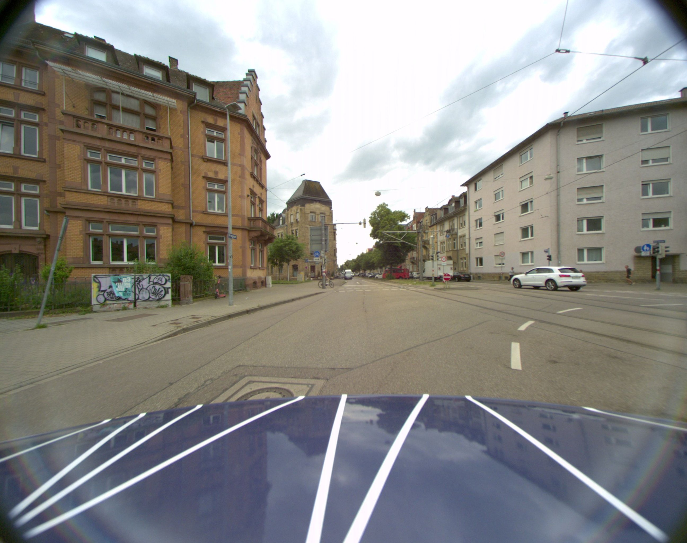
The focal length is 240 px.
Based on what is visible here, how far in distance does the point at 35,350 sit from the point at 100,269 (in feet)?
30.5

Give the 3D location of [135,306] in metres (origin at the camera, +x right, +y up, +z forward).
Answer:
(-8.24, -1.25, 9.48)

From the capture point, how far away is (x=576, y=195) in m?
23.3

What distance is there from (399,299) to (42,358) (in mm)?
13305

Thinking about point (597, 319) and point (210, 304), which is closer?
point (597, 319)

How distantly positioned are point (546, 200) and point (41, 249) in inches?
1512

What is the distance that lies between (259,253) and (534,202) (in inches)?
1132

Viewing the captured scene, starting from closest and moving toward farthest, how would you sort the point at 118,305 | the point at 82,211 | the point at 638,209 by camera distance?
the point at 118,305 < the point at 82,211 < the point at 638,209

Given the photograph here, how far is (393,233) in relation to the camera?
33619 millimetres

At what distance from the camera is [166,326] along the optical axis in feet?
24.1

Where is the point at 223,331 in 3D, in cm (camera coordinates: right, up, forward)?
(-362, -170, 721)

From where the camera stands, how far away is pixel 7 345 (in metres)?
5.43

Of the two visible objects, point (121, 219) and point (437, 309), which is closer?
point (437, 309)

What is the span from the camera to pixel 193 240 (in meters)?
16.0

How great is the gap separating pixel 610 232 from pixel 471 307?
75.9 feet

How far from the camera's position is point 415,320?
8201 millimetres

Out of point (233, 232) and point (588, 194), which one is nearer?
point (233, 232)

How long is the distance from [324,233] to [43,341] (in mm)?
17845

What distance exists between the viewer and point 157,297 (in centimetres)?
981

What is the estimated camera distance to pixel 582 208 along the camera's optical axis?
23.1m

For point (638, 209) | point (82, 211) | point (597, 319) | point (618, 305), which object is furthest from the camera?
point (638, 209)

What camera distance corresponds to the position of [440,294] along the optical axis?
1672 cm

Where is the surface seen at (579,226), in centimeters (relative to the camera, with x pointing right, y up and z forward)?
(2281, 462, 2348)
